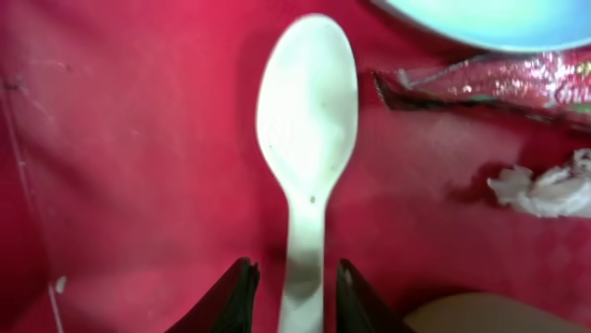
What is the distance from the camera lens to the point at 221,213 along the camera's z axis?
0.106m

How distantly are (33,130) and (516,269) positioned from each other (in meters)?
0.193

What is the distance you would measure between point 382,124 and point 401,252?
5.3 cm

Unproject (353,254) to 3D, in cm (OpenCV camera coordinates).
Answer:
(2.2, 3.5, 11.9)

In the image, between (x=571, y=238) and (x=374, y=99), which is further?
(x=571, y=238)

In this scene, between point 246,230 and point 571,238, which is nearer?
point 246,230

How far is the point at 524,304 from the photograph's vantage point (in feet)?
0.441

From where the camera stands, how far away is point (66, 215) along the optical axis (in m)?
0.097

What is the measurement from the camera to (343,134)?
97mm

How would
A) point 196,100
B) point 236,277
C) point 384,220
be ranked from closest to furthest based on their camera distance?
point 236,277 → point 196,100 → point 384,220

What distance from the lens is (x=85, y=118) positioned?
0.093 meters

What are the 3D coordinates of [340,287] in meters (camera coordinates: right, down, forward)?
(0.012, 0.034, 0.084)

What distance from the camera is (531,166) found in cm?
12.5

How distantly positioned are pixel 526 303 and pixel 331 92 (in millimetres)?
133

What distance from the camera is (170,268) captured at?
106 mm

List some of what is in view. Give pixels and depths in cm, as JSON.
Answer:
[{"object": "red tray", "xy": [139, 139], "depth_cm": 9.7}, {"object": "white spoon", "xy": [307, 139], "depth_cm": 9.5}]

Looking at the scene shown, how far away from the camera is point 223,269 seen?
11.0 centimetres

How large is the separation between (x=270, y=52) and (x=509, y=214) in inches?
4.72
